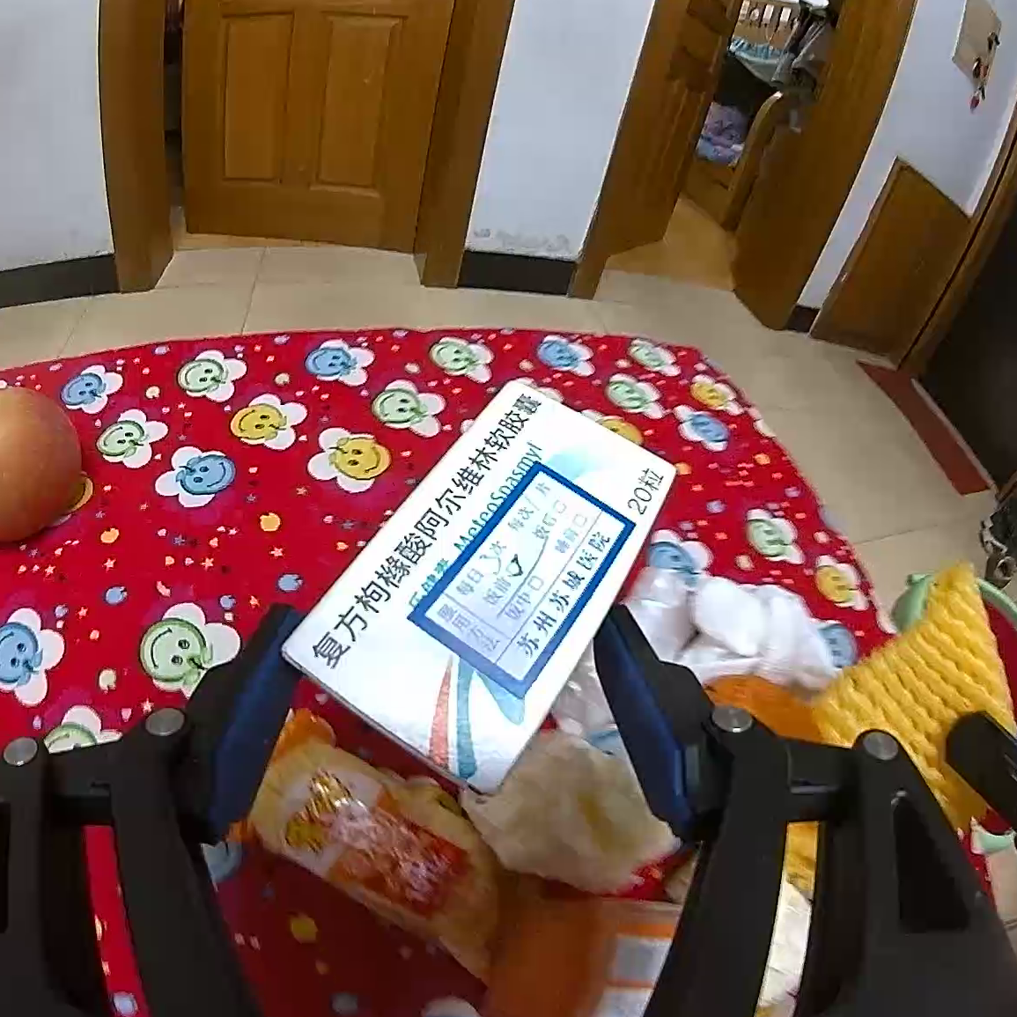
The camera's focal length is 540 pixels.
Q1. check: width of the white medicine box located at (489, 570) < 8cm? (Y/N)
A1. Y

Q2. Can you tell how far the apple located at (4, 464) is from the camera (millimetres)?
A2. Somewhere near 164mm.

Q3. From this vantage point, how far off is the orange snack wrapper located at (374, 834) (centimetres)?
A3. 12.9cm.

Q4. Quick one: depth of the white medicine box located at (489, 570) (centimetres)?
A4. 10.9cm.

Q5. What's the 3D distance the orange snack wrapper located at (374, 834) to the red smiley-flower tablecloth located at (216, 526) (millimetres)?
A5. Estimated: 141mm.

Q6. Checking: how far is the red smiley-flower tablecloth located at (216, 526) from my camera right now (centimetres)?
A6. Roughly 21.4cm.

